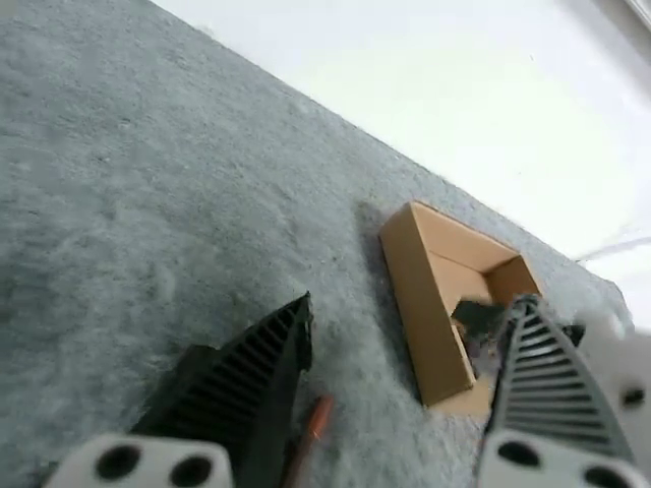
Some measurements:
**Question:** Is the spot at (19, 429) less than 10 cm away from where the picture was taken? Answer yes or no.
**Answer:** no

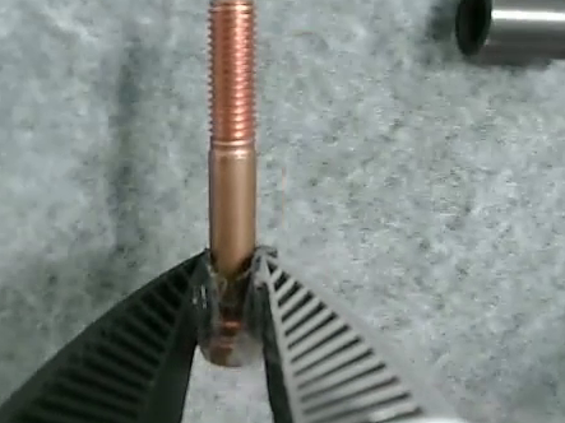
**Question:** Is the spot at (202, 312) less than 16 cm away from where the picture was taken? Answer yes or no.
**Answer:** yes

